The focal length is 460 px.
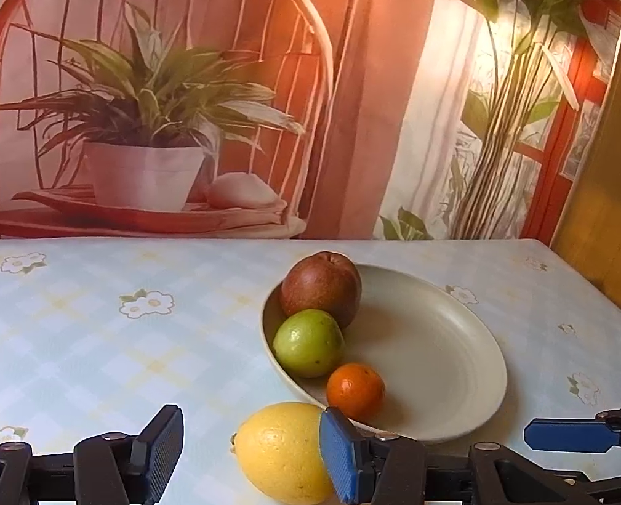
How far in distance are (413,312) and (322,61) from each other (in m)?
0.302

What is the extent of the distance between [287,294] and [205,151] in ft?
0.845

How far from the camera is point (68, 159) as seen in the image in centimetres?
47.8

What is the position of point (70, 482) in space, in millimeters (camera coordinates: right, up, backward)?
(-50, -48, -79)

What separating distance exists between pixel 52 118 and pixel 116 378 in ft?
1.087

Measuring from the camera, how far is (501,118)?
0.629 m

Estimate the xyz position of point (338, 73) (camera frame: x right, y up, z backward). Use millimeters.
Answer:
(37, 214, -523)

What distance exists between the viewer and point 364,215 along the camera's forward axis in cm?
65.9

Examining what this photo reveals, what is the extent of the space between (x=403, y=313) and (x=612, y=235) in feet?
1.975

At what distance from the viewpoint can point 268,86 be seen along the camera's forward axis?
1.660 ft

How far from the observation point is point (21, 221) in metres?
0.494

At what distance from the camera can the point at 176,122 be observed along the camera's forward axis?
493 millimetres

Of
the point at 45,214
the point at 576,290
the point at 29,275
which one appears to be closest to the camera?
the point at 29,275

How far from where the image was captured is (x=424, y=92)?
57.7 cm

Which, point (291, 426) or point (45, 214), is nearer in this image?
point (291, 426)

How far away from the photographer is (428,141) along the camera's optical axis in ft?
2.037

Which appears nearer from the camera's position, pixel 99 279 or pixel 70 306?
pixel 70 306

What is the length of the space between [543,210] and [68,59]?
755 millimetres

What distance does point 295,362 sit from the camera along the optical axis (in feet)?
0.965

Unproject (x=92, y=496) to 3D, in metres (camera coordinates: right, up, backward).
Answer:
(-0.038, -0.042, -0.066)

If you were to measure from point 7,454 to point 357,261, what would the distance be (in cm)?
43.3

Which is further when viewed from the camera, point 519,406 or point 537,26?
point 537,26

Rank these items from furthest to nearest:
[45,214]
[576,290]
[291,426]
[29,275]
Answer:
[576,290] > [45,214] > [29,275] > [291,426]
